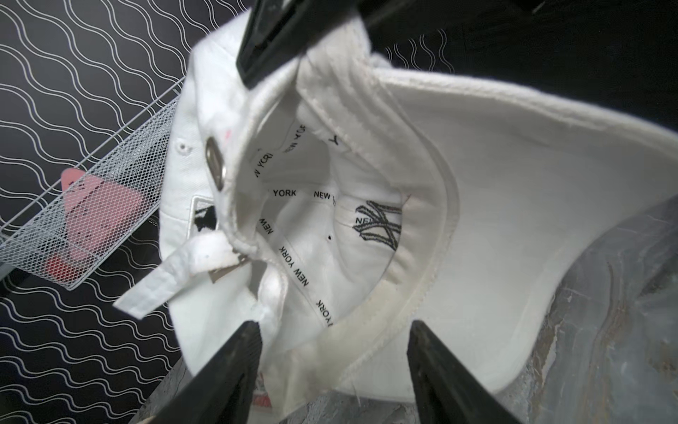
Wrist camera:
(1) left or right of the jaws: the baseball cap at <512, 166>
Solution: right
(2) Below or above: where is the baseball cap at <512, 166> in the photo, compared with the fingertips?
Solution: above
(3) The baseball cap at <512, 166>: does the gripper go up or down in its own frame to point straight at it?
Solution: up
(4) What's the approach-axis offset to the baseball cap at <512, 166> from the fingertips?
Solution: 0.020 meters
